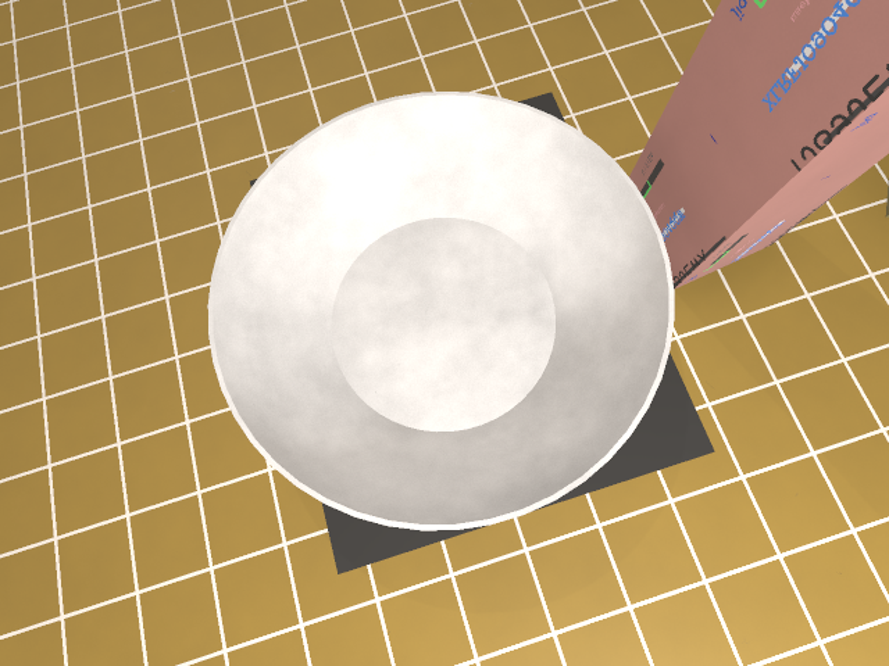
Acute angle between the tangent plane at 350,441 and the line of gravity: 44°
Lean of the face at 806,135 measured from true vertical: 0°
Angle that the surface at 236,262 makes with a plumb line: 26°
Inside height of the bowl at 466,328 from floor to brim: 0.060 meters
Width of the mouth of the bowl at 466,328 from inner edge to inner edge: 0.240 meters
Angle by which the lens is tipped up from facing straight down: 16°
